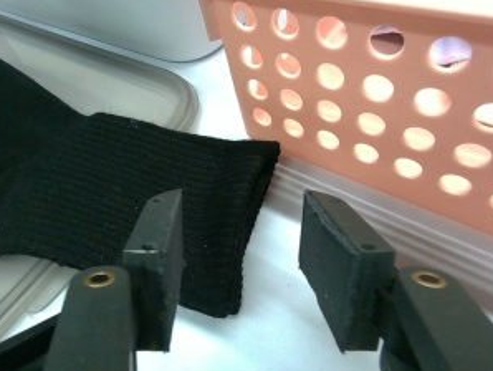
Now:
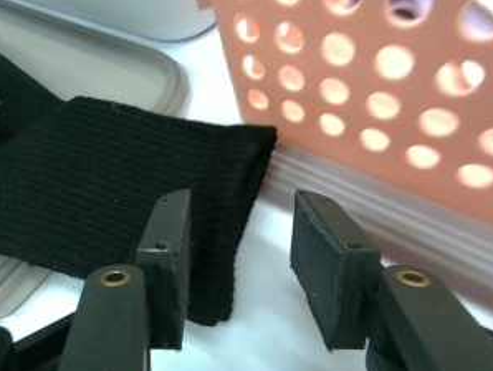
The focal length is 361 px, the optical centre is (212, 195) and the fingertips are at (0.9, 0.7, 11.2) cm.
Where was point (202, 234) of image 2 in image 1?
[214, 237]
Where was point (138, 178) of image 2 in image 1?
[155, 188]
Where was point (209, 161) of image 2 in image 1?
[219, 173]
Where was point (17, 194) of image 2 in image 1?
[47, 202]
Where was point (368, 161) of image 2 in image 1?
[361, 171]
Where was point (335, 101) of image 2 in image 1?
[329, 120]
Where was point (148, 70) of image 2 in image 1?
[161, 89]
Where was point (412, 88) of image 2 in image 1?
[394, 110]
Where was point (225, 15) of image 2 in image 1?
[232, 46]
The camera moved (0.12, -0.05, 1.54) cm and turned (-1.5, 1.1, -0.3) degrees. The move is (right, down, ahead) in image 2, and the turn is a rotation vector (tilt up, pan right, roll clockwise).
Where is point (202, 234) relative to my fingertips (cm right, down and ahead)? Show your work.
Same point in image 1: (214, 237)
Lens distortion: small
With the camera's turn undone = (214, 237) rotated by (1.5, -1.1, 0.3) degrees = (207, 227)
Parallax in y = 227 - 234 = -7 px, too small to triangulate
Depth ≈ 10.5 cm
Right of the camera = (x - centre x) * depth / focal length = (202 - 212) * 10.5 / 361 = -0.3 cm
Down from the camera = (y - centre y) * depth / focal length = (234 - 195) * 10.5 / 361 = 1.1 cm
Offset = (right, down, depth) - fingertips = (-0.3, 1.1, 10.5) - (0.9, 0.7, 11.2) = (-1.2, 0.4, -0.7) cm
Between the fingers? yes
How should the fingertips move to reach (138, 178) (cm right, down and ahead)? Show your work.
Same point in image 1: (155, 188)
Lens distortion: small
With the camera's turn undone = (155, 188) rotated by (1.5, -1.1, 0.3) degrees = (148, 178)
Parallax in x = 148 - 138 = 10 px
Pixels from centre = 148 - 212 = -64 px
Depth = (focal length * move right - pixels from centre * move ahead) / parallax = (361 * 0.12 - (-64) * 1.54) / 10 = (43.32 - (-98.56)) / 10 = 141.88 / 10 = 14.2 cm
Right of the camera = (x - centre x) * depth / focal length = (138 - 212) * 14.2 / 361 = -2.9 cm
Down from the camera = (y - centre y) * depth / focal length = (178 - 195) * 14.2 / 361 = -0.7 cm
Offset = (right, down, depth) - fingertips = (-2.9, -0.7, 14.2) - (0.9, 0.7, 11.2) = (-3.8, -1.4, 3.0) cm
Between the fingers? no
